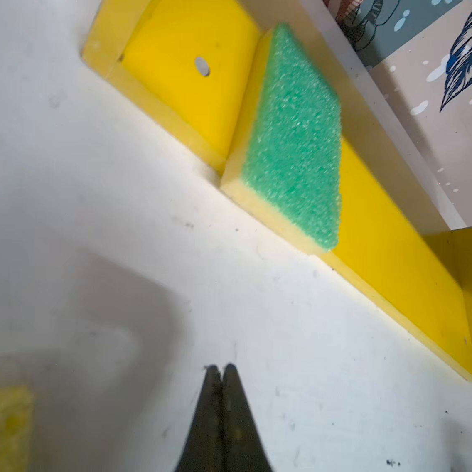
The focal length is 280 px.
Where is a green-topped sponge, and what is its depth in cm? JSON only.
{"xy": [280, 180], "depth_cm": 13.3}
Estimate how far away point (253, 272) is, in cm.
15.0
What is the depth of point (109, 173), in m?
0.11
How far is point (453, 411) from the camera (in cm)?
29.4
